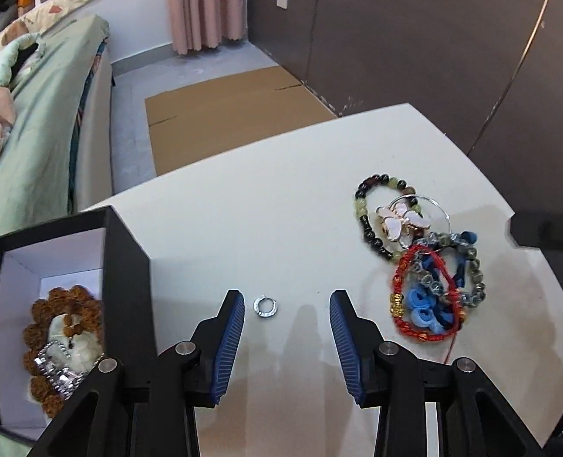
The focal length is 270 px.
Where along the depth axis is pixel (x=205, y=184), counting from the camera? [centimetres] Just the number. 19.1
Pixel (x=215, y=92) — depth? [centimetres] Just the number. 102.3
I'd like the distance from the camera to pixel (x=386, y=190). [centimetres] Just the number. 19.6
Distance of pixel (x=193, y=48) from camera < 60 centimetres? No
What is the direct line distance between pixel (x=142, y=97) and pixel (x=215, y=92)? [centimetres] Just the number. 36.5
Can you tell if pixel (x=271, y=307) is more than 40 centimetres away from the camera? No
